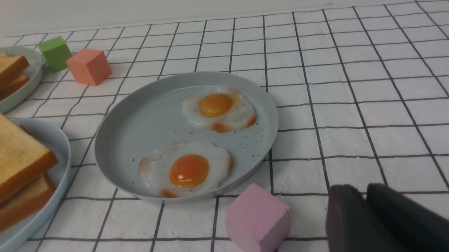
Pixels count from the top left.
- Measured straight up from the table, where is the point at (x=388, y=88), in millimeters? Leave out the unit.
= 0
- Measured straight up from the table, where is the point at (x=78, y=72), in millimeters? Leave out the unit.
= 18
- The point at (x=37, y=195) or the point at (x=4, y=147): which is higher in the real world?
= point at (x=4, y=147)
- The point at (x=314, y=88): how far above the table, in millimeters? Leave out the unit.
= 0
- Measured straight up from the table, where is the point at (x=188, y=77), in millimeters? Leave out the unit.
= 16
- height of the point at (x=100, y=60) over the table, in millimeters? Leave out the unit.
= 25
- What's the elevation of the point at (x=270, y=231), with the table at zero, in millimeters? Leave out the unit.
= 33
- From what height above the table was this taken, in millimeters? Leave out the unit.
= 231
